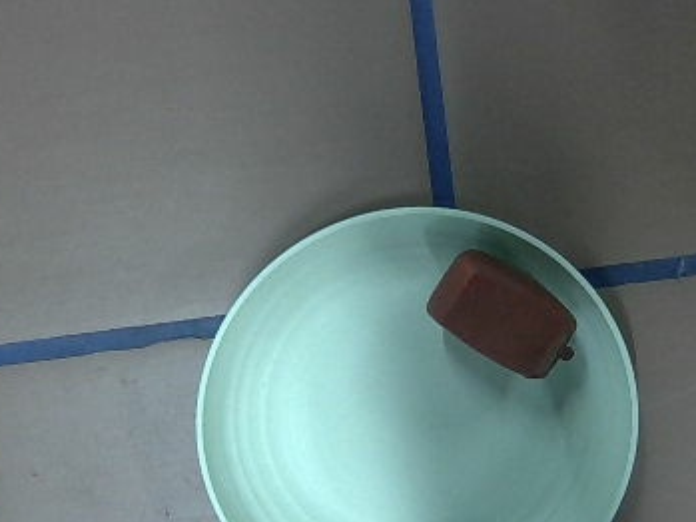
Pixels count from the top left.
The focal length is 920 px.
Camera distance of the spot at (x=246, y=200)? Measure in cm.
42.8
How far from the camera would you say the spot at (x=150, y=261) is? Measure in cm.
43.1
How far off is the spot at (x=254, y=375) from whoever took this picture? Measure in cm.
42.5
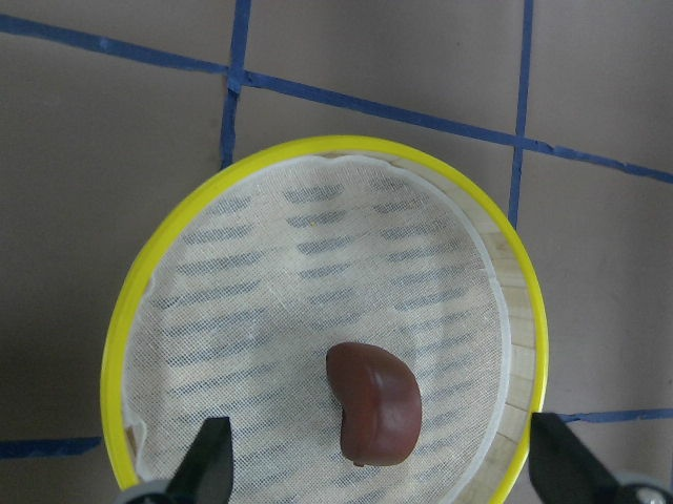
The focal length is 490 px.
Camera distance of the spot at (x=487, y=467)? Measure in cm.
27.3
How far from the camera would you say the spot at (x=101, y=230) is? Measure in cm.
29.2
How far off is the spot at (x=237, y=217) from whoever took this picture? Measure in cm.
23.2
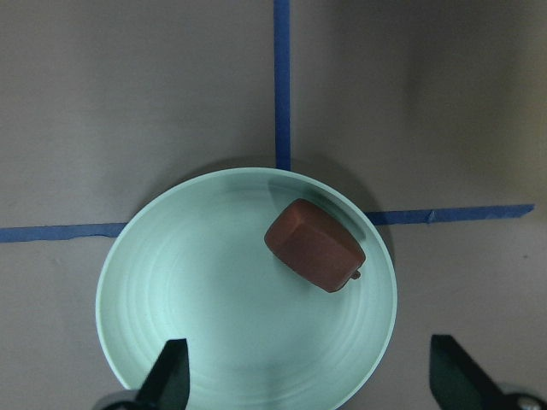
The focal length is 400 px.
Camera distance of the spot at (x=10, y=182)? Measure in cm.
25.2
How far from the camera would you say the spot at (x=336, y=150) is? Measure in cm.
26.6
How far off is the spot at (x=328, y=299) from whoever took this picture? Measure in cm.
28.8
